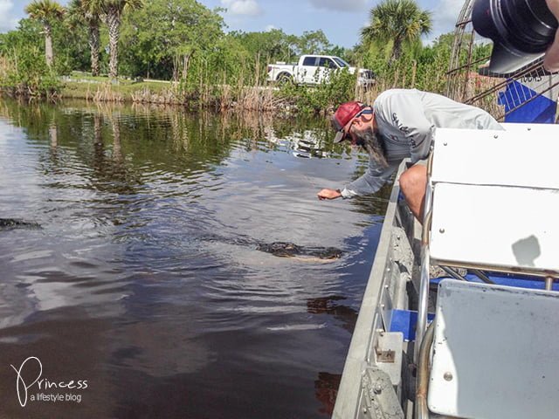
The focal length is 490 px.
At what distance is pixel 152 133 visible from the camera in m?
15.7

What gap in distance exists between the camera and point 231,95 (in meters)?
24.5

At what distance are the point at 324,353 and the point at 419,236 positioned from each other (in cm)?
167

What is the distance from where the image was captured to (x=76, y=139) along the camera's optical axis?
13617 mm

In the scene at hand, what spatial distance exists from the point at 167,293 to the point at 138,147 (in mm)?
9254

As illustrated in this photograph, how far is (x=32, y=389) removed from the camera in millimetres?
2957

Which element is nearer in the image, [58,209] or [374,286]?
[374,286]

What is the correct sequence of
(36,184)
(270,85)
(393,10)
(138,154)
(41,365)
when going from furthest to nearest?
(393,10) > (270,85) > (138,154) > (36,184) > (41,365)

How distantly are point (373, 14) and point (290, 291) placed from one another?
1116 inches

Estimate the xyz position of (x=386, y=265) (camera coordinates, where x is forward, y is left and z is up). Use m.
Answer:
(2.92, -0.63, -0.33)

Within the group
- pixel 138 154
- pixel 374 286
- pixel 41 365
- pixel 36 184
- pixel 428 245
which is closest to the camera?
pixel 428 245

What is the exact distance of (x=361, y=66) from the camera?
22250 millimetres

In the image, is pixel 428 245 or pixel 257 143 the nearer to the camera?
pixel 428 245

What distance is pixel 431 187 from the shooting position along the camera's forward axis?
7.75ft

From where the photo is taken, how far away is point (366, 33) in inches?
1184

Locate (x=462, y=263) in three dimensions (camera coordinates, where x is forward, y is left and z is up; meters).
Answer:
(2.08, -0.77, -0.23)

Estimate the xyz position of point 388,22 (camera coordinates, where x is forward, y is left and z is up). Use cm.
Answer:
(2919, -642, 1106)

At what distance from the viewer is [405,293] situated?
3408mm

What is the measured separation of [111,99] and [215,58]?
7997 mm

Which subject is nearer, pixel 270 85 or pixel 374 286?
pixel 374 286

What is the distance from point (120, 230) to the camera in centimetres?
593

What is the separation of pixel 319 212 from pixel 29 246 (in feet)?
12.9

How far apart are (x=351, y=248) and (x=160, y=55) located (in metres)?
39.4
